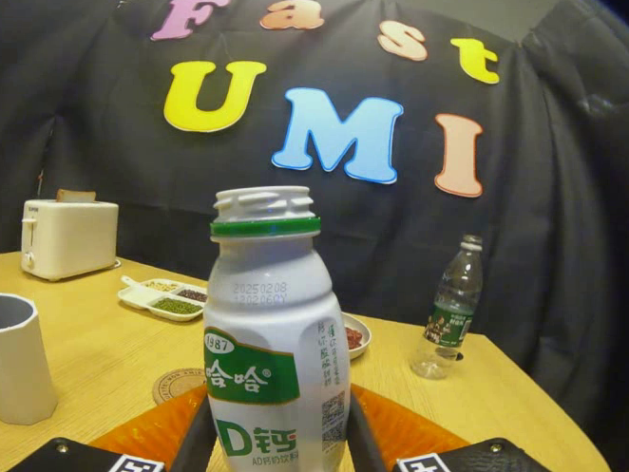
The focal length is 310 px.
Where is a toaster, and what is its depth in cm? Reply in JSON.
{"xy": [66, 226], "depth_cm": 57.7}
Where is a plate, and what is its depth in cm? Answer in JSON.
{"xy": [353, 323], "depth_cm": 52.6}
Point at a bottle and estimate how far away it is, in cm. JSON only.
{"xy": [277, 366], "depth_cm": 8.9}
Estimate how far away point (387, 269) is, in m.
0.845
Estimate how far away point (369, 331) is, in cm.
48.3
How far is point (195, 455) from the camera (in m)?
0.087
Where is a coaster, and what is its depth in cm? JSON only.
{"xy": [176, 383], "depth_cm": 28.1}
